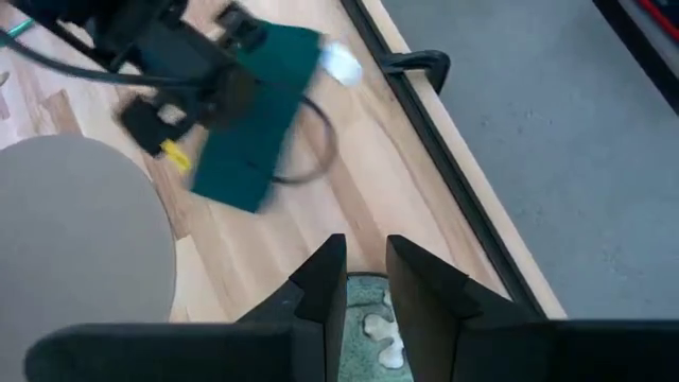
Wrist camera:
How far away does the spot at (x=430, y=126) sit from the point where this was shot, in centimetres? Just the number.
41.2
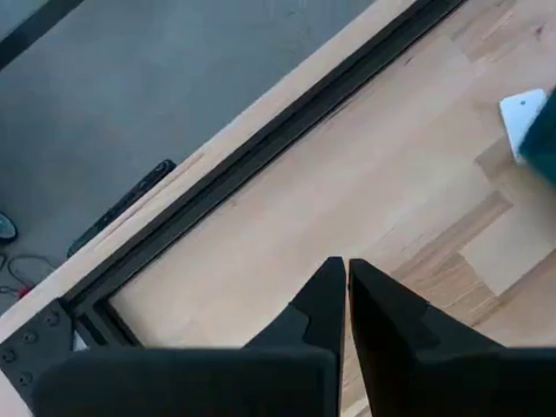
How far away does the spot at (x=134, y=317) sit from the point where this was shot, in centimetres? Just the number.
29.8
